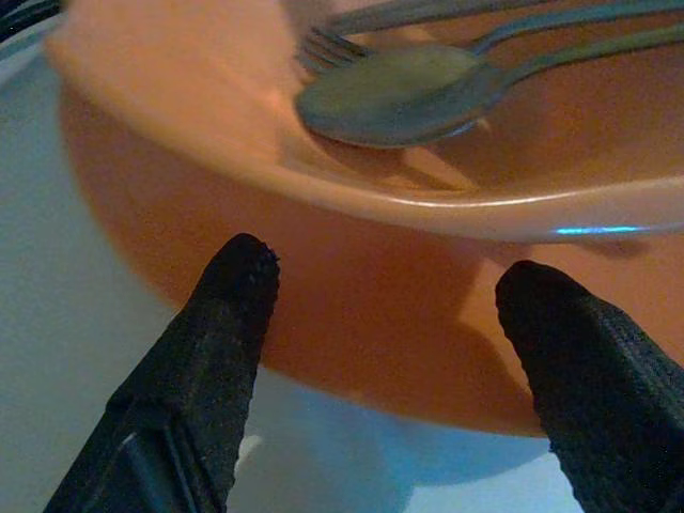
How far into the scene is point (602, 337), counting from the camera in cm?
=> 7cm
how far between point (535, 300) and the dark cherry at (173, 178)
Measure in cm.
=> not in the image
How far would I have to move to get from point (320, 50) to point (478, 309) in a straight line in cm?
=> 10cm
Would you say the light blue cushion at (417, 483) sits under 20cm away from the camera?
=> light blue cushion not found
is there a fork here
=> yes
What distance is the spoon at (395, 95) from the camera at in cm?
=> 13cm
